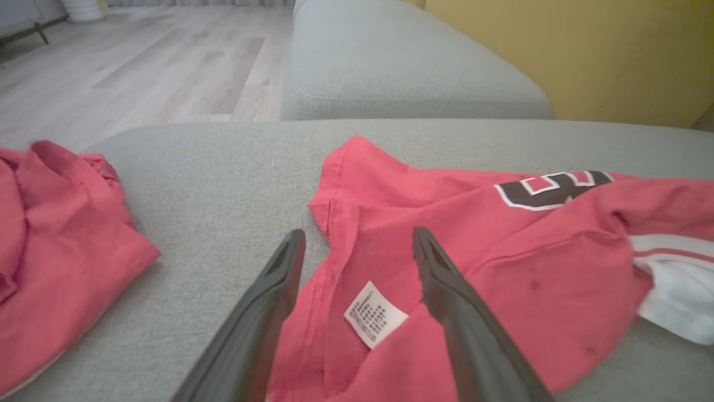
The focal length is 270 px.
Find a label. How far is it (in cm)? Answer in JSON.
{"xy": [372, 316], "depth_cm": 14.4}
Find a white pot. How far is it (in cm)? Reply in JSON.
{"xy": [82, 14], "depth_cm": 216.2}
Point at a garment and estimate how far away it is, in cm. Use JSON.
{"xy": [534, 232], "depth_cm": 15.2}
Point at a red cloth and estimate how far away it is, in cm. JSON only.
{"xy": [75, 252], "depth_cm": 14.9}
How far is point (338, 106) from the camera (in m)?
0.488
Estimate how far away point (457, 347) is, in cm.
6.8
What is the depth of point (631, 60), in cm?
46.2
